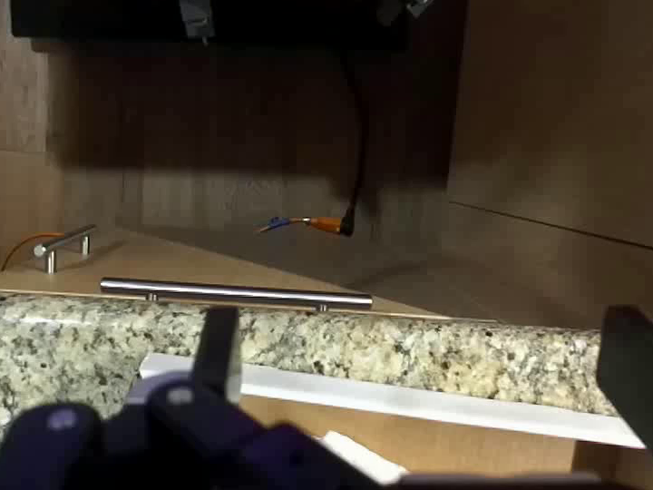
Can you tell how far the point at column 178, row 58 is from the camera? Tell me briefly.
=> Roughly 126 cm.
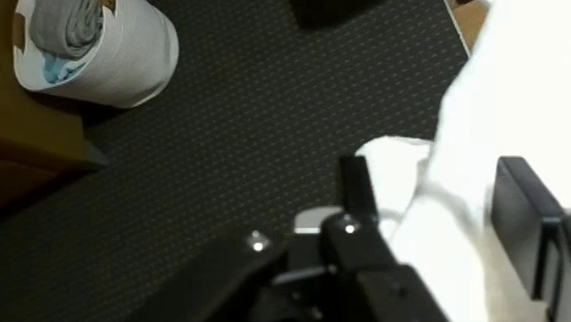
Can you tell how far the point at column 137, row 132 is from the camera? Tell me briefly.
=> Roughly 205 cm.
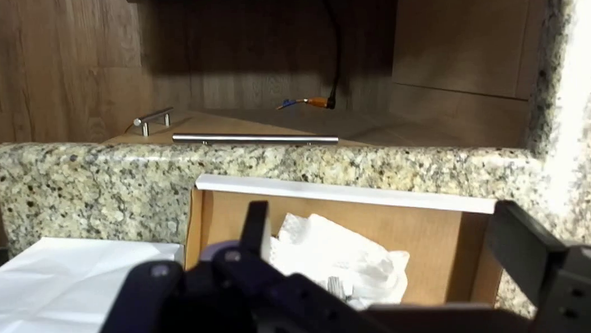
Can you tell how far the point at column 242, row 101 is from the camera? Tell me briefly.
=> Roughly 131 cm.
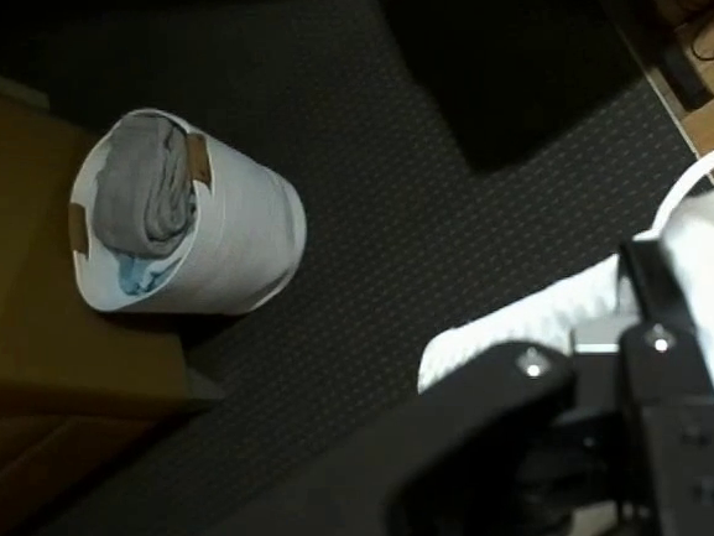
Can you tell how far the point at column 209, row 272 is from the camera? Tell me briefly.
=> Roughly 194 cm.
